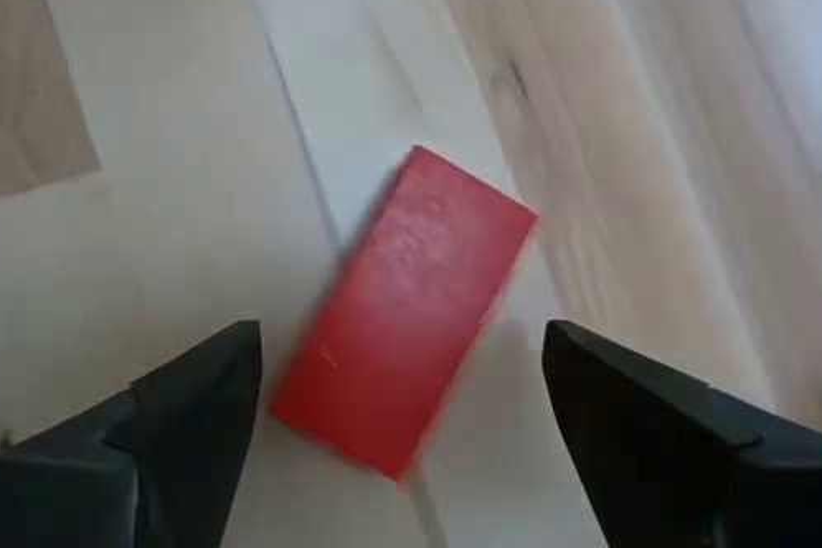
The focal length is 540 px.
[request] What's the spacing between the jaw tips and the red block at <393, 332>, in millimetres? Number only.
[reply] 8
